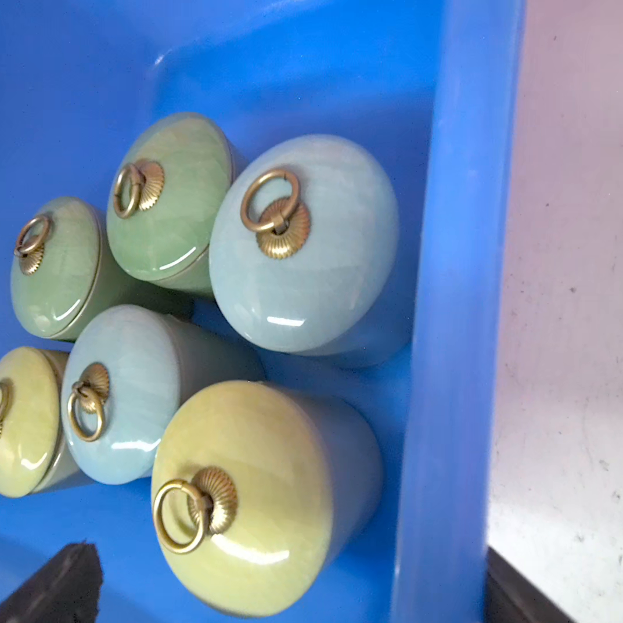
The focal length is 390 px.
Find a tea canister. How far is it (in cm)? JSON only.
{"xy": [266, 475], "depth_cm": 14.0}
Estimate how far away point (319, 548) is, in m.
0.134
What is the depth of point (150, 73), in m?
0.334
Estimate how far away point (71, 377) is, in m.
0.195
